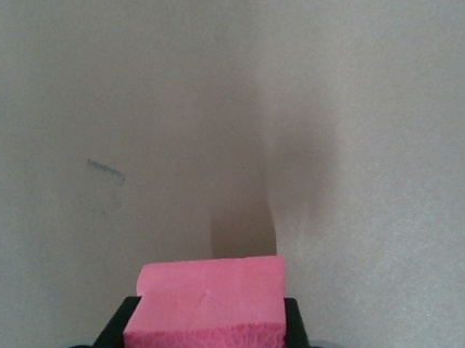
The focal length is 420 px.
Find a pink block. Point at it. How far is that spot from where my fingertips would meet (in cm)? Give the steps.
Where the fingertips would meet: at (209, 334), depth ≈ 16.4 cm
Pink block: at (204, 333), depth ≈ 12.8 cm
Forward = object depth − fingertip depth = 12.8 − 16.4 = -3.6 cm
Right of the fingertips ≈ 0.1 cm
Down from the fingertips ≈ -1.4 cm
Distance = √(forward² + right² + down²) = √((-3.6)² + 0.1² + (-1.4)²) = 3.9 cm
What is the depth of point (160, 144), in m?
0.19
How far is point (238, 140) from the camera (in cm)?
18.8
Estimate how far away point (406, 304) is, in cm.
19.2
